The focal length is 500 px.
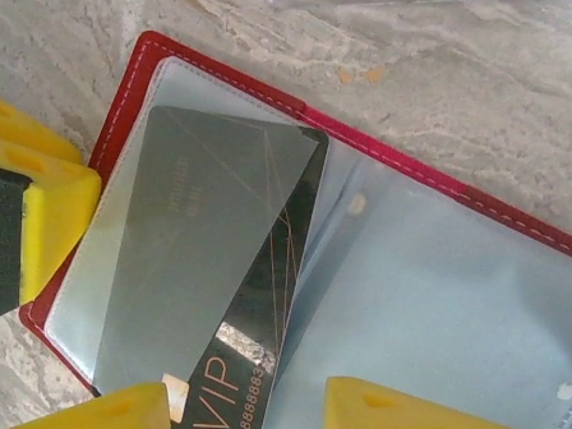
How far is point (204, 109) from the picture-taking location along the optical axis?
0.142 m

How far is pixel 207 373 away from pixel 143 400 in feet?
0.151

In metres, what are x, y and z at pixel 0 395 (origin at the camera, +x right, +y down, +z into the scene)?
(-0.102, 0.065, 0.168)

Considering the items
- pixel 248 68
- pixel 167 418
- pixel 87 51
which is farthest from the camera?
pixel 87 51

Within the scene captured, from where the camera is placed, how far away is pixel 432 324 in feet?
0.386

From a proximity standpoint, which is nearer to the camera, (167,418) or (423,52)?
(167,418)

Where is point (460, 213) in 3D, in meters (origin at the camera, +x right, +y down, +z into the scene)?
(0.040, 0.000, 0.119)

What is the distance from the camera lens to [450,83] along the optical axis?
12.2cm

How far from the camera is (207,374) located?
0.125m

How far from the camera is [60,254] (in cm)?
13.5

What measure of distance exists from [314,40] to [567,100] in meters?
0.061

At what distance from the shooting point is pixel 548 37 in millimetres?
115

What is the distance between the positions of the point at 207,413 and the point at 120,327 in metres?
0.034

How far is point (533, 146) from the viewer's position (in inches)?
4.52

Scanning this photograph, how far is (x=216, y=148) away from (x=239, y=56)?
32mm

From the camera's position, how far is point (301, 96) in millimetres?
135

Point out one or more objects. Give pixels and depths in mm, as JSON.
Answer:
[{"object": "card holder", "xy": [215, 67], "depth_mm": 144}]

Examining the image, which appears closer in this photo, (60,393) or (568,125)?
(568,125)
